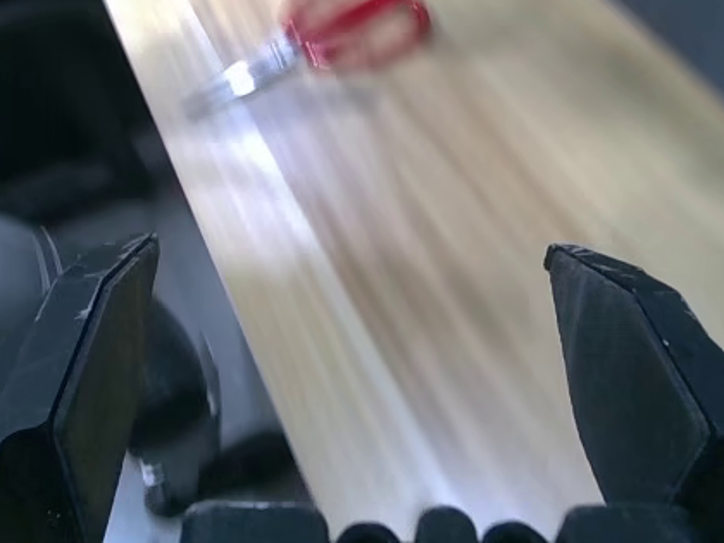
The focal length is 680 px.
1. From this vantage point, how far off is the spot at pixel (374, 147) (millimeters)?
about 388 millimeters
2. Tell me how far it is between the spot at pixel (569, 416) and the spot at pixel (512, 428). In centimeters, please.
about 2.6 centimeters
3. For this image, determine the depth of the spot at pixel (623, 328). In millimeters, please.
about 104 millimeters
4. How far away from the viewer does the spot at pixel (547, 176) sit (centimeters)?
about 37.4 centimeters
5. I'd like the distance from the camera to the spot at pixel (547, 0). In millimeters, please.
about 442 millimeters
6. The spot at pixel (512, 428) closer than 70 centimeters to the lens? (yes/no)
yes
